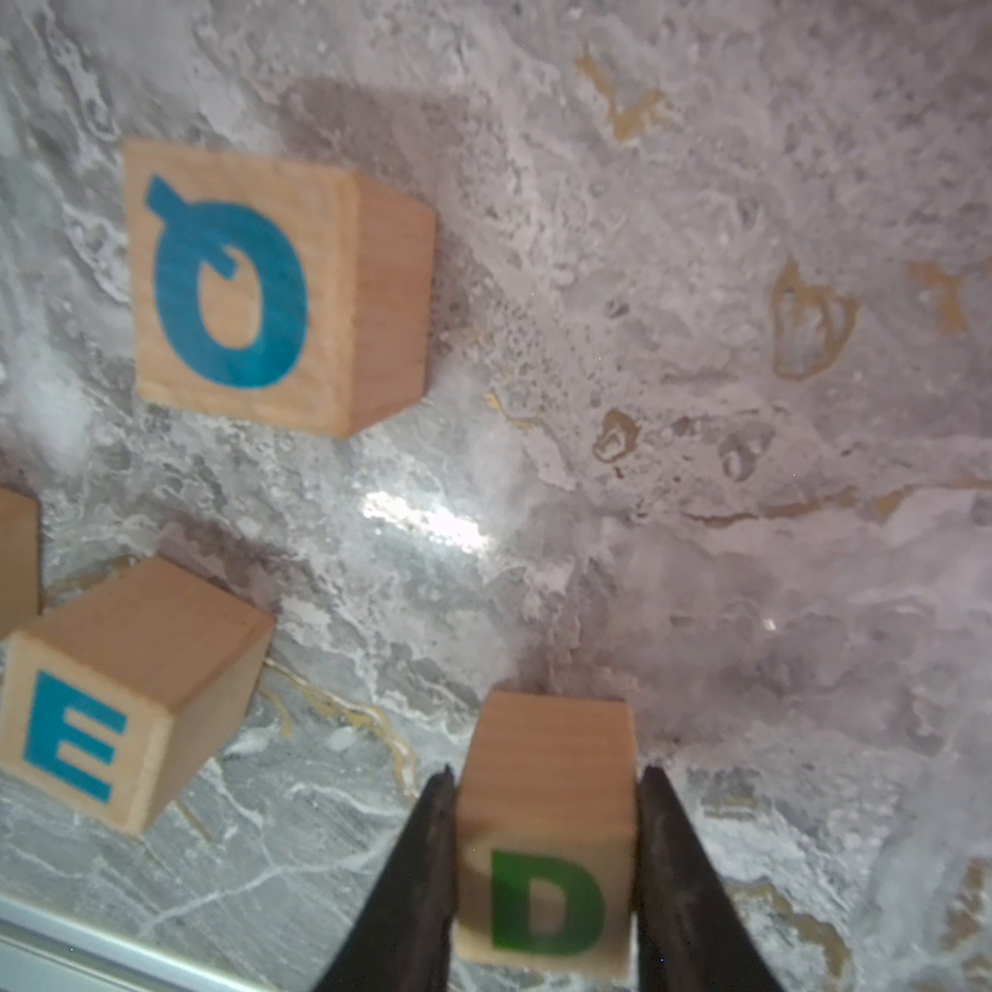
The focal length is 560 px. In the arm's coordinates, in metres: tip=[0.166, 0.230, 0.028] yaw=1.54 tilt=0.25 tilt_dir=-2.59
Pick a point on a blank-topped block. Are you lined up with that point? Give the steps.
Blank-topped block: at (131, 673)
Spot straight below the gripper: (539, 803)
Offset right in the picture ≈ -0.068 m
Offset up in the picture ≈ 0.021 m
Picture right, in the arm's axes = (cos(yaw), sin(yaw)) = (cos(1.54), sin(1.54)) = (0.031, 1.000)
Picture up, in the arm's axes = (-sin(yaw), cos(yaw)) = (-1.000, 0.031)
Move = offset right * picture right + offset up * picture up = -0.068 * (0.031, 1.000) + 0.021 * (-1.000, 0.031) = (-0.023, -0.067) m
Target = tip + move = (0.166, 0.230) + (-0.023, -0.067) = (0.143, 0.163) m
Length of the move = sqrt((-0.023)^2 + (-0.067)^2) = 0.071 m
Lined up (within 0.02 m)? 0.071 >= 0.02, so no
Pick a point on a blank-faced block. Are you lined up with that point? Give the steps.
Blank-faced block: at (545, 811)
Spot straight below the gripper: (539, 803)
Offset right in the picture ≈ 0.002 m
Offset up in the picture ≈ 0.007 m
Picture right, in the arm's axes = (cos(yaw), sin(yaw)) = (cos(1.54), sin(1.54)) = (0.031, 1.000)
Picture up, in the arm's axes = (-sin(yaw), cos(yaw)) = (-1.000, 0.031)
Move = offset right * picture right + offset up * picture up = 0.002 * (0.031, 1.000) + 0.007 * (-1.000, 0.031) = (-0.007, 0.002) m
Target = tip + move = (0.166, 0.230) + (-0.007, 0.002) = (0.159, 0.232) m
Length of the move = sqrt((-0.007)^2 + 0.002^2) = 0.007 m
Lined up (within 0.02 m)? 0.007 < 0.02, so yes
